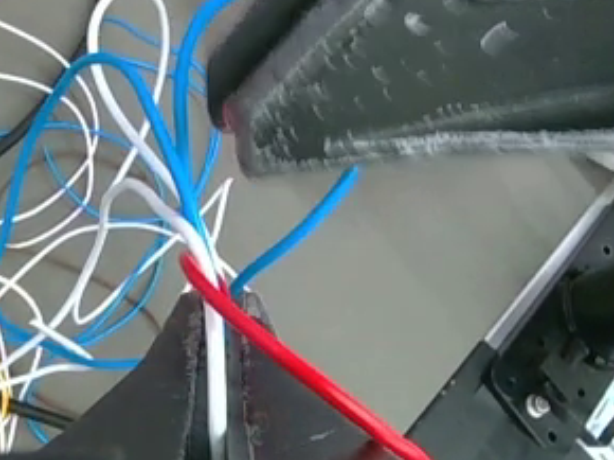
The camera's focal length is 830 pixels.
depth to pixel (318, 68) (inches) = 4
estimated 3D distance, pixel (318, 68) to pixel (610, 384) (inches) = 20
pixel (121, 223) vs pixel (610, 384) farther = pixel (610, 384)
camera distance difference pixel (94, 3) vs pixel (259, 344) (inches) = 13
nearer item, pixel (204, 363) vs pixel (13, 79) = pixel (204, 363)
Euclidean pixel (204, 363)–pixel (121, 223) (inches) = 12
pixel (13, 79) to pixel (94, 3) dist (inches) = 3
